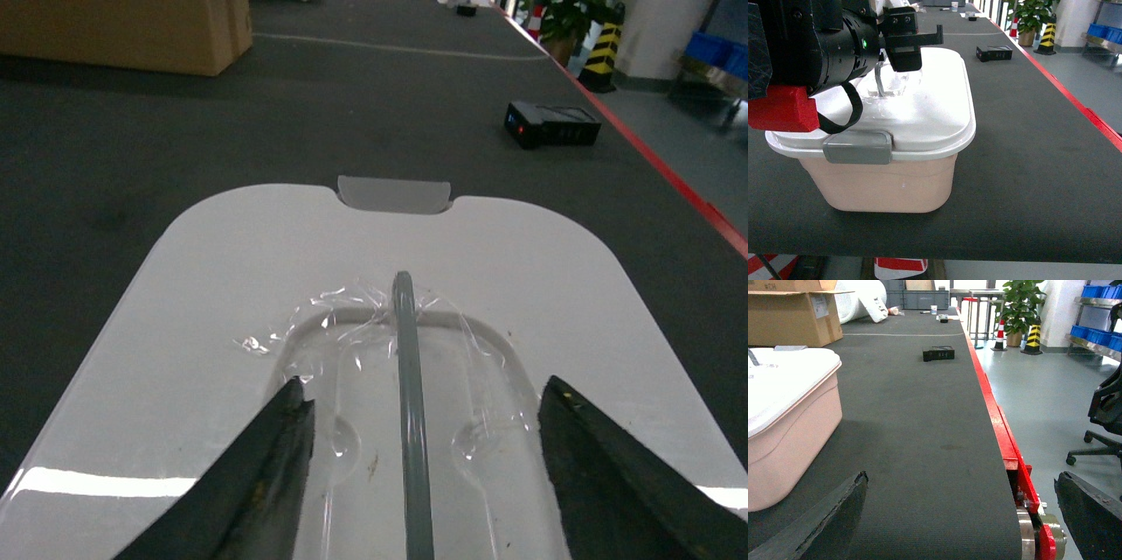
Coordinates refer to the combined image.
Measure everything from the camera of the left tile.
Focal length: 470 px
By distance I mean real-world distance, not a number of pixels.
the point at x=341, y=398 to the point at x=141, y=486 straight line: 6.7cm.
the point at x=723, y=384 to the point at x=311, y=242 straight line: 38.3cm.
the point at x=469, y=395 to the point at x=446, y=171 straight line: 56.5cm.
